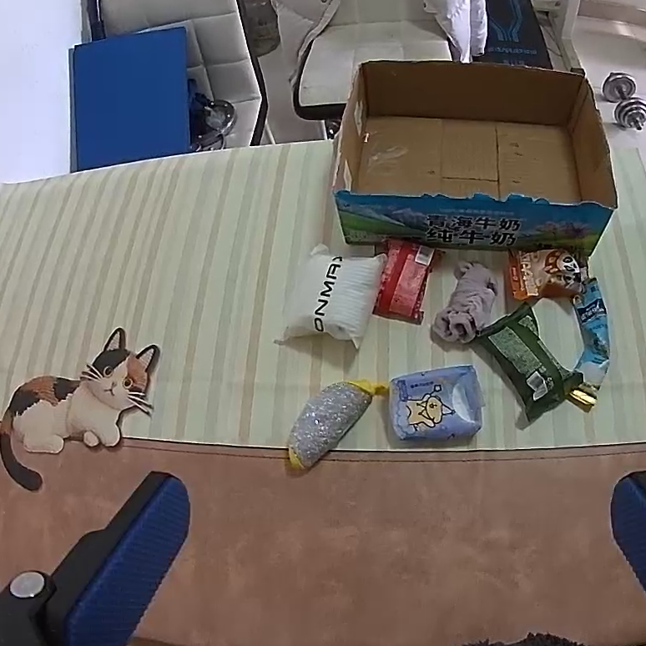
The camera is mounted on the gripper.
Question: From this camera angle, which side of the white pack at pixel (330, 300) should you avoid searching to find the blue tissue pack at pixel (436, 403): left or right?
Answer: Left

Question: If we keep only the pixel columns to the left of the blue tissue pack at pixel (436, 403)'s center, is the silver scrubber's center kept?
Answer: Yes

